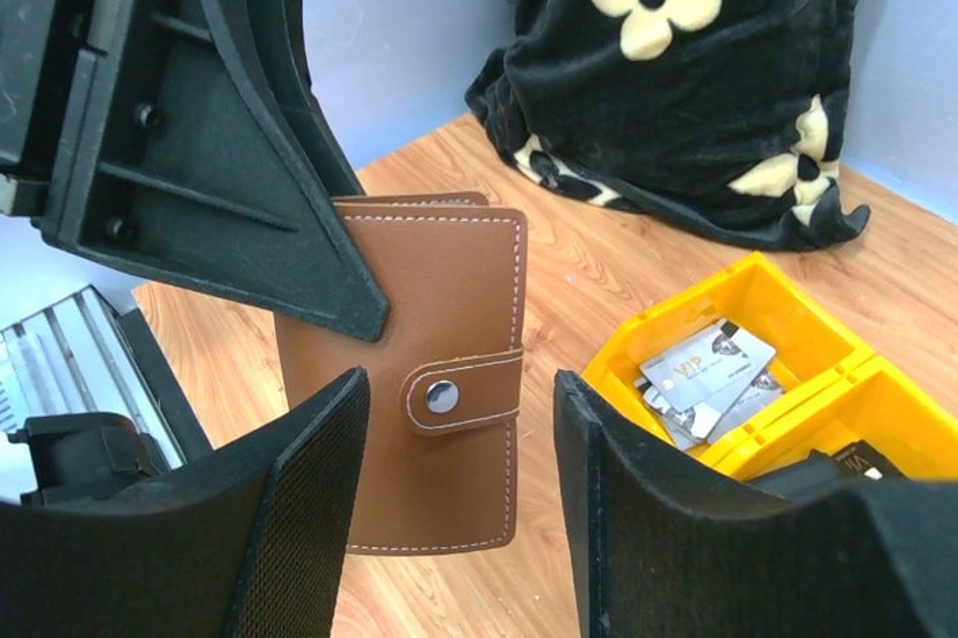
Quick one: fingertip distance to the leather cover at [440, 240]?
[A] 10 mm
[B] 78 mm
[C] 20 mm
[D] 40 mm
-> [D] 40 mm
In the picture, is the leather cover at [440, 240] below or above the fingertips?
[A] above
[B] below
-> [A] above
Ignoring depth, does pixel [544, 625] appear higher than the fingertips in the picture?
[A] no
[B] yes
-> [A] no
